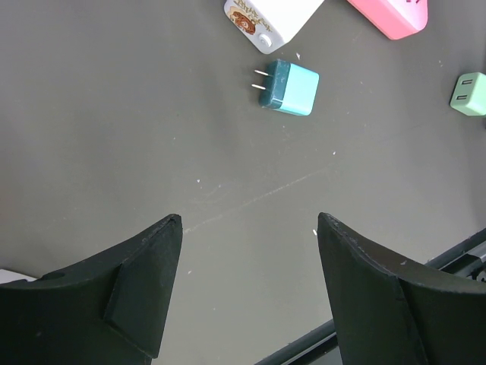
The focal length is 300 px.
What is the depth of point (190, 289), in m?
0.301
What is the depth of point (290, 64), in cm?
26.3
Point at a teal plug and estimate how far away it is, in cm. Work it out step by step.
Position in the image: (289, 89)
Endpoints: (264, 81), (315, 95)
Size in the image = sqrt((315 - 264)^2 + (95 - 81)^2) = 53 px
Physical size: about 4.9 cm
Depth = focal length * physical size / size in the image = 300 * 4.9 / 53 = 27.7 cm
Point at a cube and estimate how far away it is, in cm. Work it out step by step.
Position in the image: (468, 100)
Endpoints: (468, 74), (468, 115)
Size in the image = 115 - 74 = 41 px
Physical size: about 4.8 cm
Depth = focal length * physical size / size in the image = 300 * 4.8 / 41 = 35.1 cm
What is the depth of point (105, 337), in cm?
7.5
